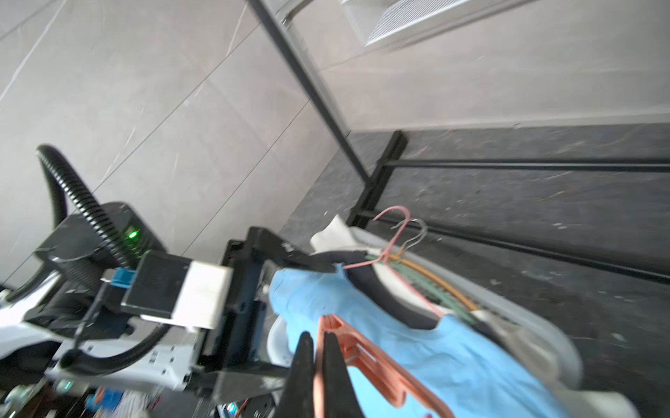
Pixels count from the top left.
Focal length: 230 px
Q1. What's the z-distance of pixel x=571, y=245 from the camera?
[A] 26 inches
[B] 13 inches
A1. B

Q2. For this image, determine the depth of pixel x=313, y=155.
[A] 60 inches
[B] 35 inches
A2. B

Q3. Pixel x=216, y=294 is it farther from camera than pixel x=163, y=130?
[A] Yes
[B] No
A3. B

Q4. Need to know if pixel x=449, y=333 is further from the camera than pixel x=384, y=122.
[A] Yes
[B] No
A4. B

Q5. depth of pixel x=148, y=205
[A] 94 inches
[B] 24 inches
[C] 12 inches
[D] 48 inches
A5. B

